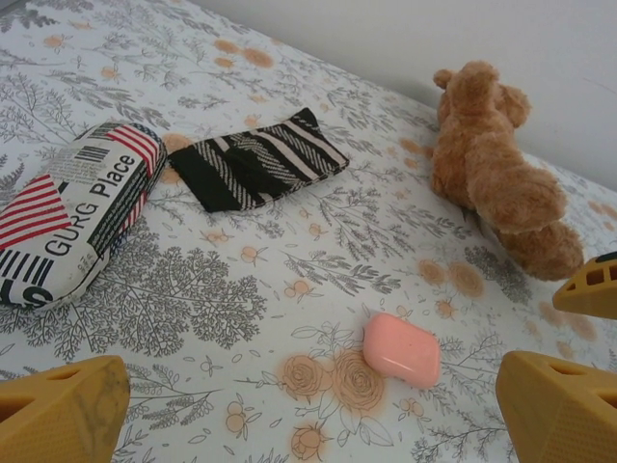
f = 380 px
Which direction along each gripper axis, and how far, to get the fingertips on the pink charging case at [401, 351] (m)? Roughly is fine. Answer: Right: 0.07 metres, down: 0.12 metres, forward: 0.14 metres.
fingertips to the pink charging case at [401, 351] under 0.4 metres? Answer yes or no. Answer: Yes.
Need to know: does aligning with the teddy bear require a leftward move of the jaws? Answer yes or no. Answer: No.
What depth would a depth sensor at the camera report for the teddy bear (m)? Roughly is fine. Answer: 0.36 metres.
